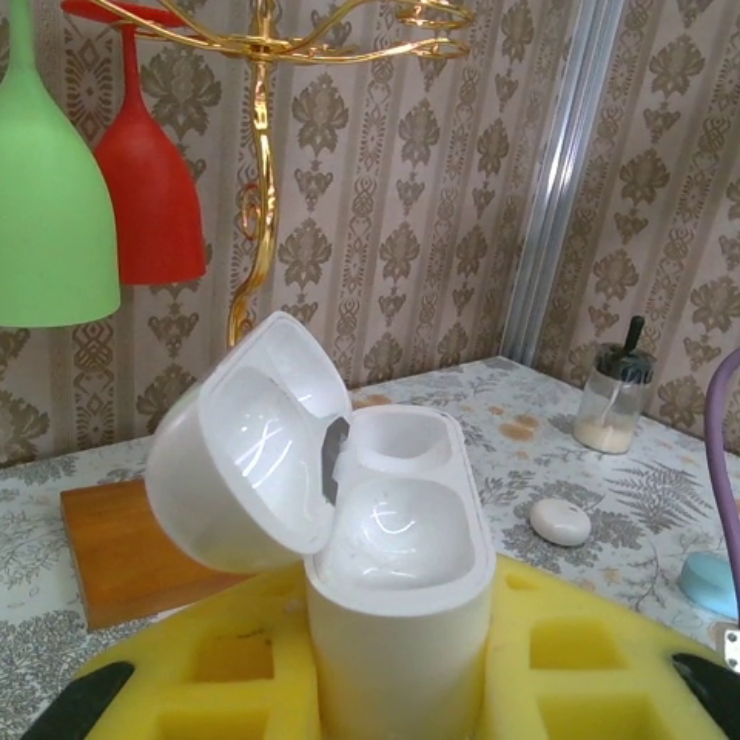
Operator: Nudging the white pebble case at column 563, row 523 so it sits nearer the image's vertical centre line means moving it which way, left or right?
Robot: left
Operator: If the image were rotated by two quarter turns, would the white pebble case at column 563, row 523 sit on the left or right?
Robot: left
